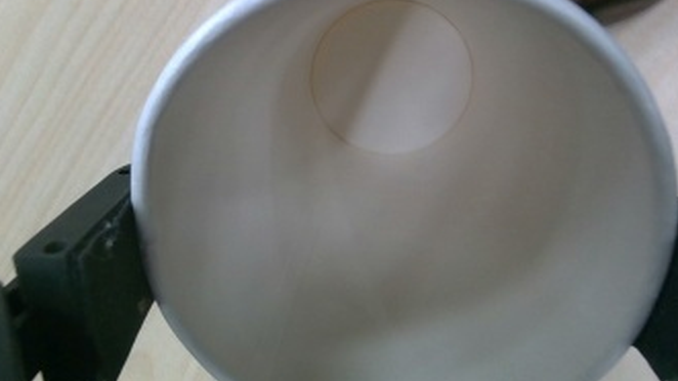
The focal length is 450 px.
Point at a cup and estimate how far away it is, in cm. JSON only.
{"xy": [398, 209], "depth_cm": 12.9}
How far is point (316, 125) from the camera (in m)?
0.155
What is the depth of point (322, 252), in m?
0.113
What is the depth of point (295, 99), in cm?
13.8
